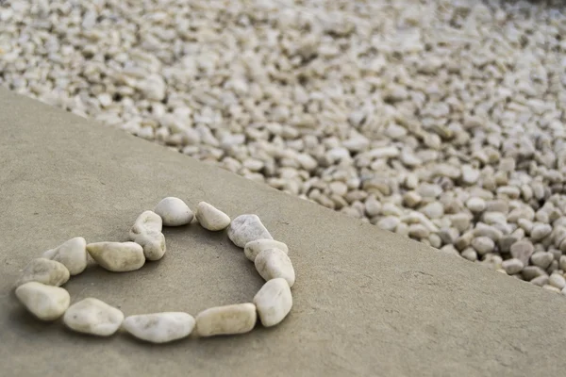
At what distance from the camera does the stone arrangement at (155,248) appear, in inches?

21.9 in

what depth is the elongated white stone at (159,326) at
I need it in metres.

0.496 m

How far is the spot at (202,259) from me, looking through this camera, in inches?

22.5 in

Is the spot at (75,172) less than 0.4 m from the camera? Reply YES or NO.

NO

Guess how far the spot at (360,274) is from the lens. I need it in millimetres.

574 mm

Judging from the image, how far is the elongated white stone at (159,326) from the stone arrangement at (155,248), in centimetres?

7.2 cm

